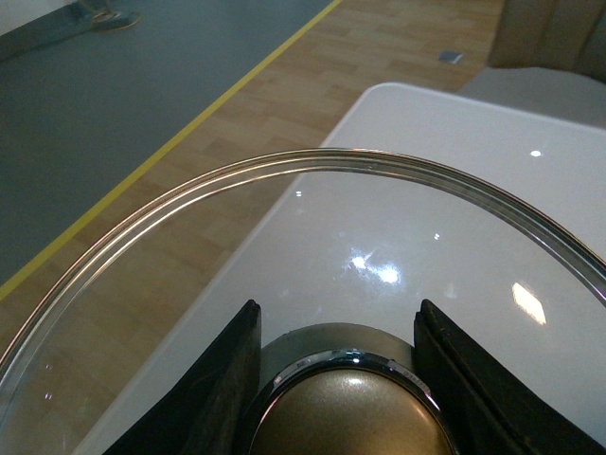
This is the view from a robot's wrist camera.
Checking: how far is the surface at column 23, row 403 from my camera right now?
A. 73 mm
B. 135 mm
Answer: B. 135 mm
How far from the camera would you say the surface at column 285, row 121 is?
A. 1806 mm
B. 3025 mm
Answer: A. 1806 mm
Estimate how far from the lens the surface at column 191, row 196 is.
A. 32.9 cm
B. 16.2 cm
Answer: B. 16.2 cm
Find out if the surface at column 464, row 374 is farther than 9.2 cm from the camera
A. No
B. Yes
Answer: A. No
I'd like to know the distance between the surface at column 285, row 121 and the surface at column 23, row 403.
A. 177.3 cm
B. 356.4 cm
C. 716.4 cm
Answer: A. 177.3 cm
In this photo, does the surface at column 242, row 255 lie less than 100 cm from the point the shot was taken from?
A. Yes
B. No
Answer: A. Yes
